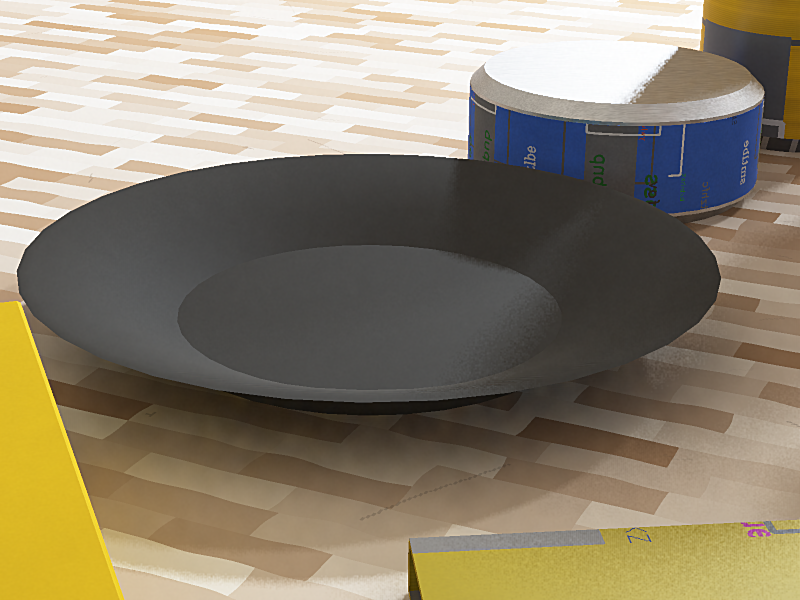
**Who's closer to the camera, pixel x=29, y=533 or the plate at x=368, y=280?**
pixel x=29, y=533

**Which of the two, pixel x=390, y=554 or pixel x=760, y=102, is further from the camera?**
pixel x=760, y=102

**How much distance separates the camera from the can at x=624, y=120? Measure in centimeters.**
42.5

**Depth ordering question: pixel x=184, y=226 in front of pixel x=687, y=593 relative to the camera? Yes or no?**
no

